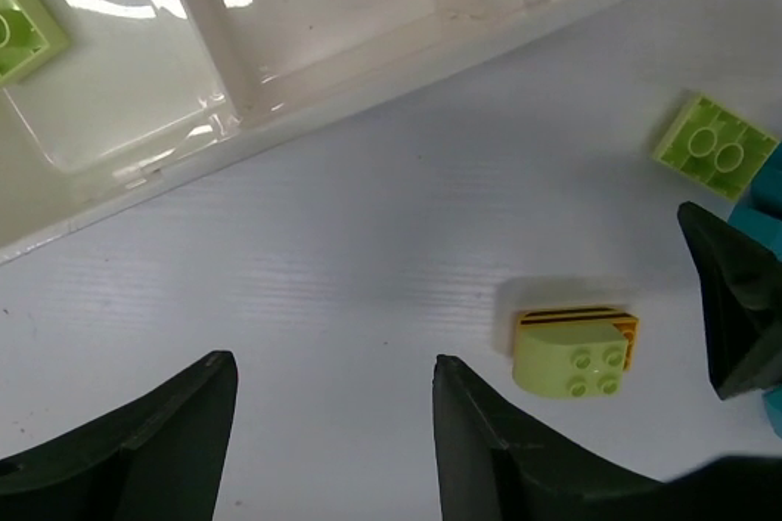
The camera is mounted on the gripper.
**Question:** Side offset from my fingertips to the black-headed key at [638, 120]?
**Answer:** no black-headed key in this image

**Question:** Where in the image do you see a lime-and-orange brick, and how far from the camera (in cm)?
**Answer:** [577, 352], 27.6 cm

